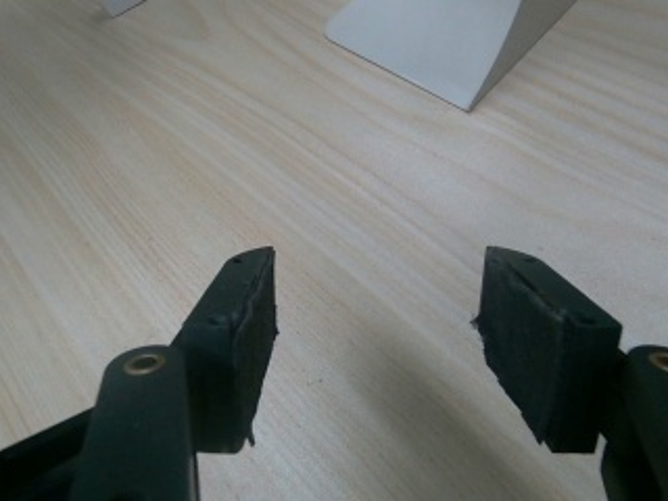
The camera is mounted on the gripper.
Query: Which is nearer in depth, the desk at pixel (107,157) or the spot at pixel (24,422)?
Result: the spot at pixel (24,422)
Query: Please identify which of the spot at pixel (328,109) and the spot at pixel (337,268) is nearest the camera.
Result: the spot at pixel (337,268)
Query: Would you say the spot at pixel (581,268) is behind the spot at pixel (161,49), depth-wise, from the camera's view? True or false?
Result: false
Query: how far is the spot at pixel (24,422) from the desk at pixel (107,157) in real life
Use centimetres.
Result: approx. 11.3 centimeters
